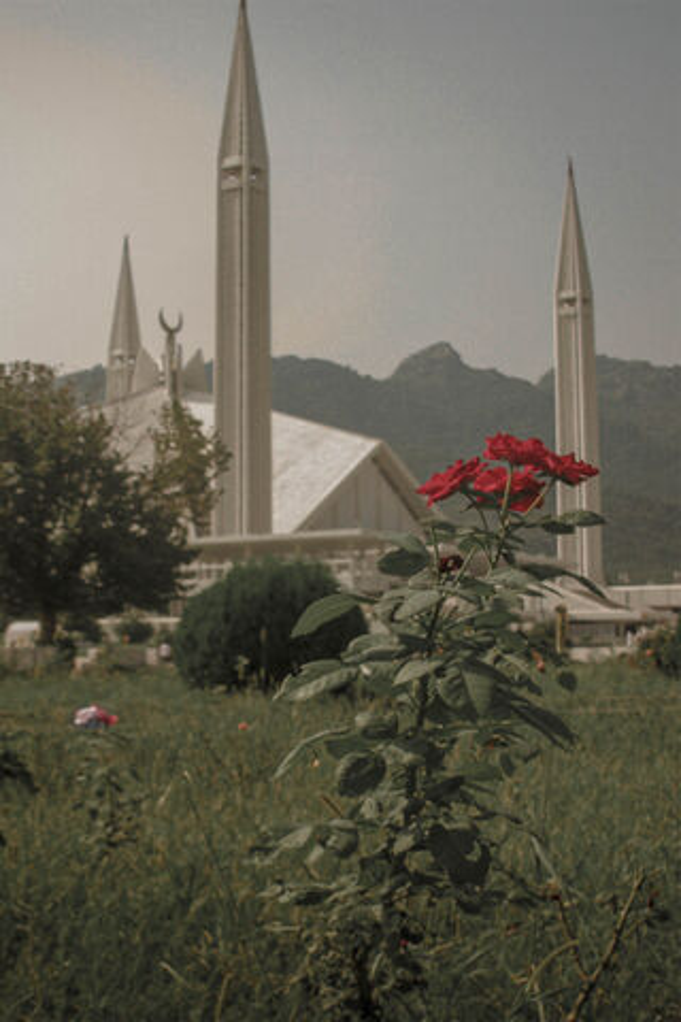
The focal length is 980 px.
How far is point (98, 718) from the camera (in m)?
3.91
